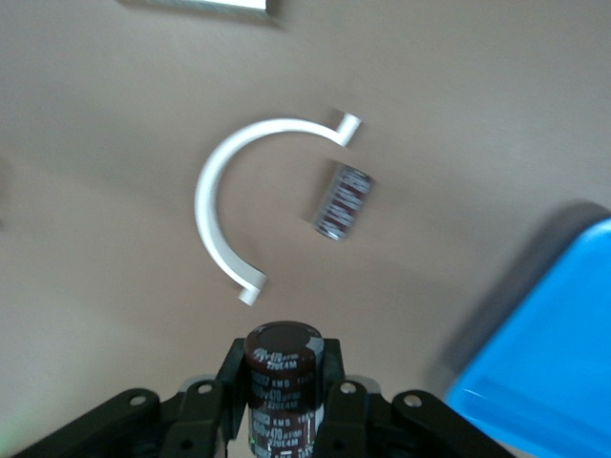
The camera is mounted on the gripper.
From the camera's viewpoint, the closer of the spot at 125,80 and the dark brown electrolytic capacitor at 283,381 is the dark brown electrolytic capacitor at 283,381.
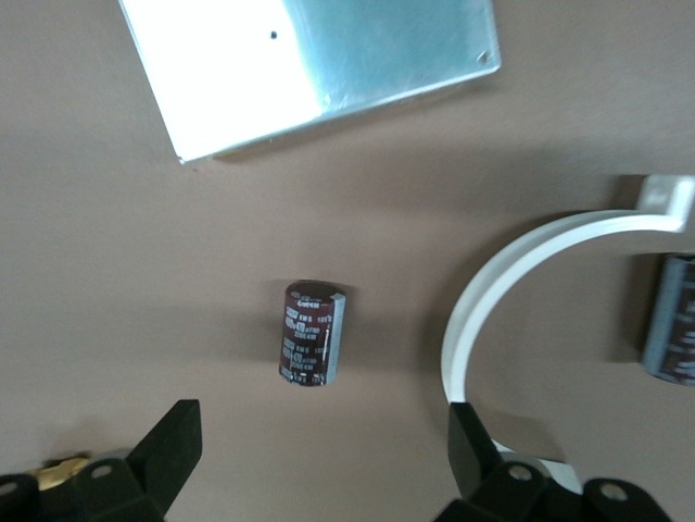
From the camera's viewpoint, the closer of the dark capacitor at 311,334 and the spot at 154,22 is the spot at 154,22.
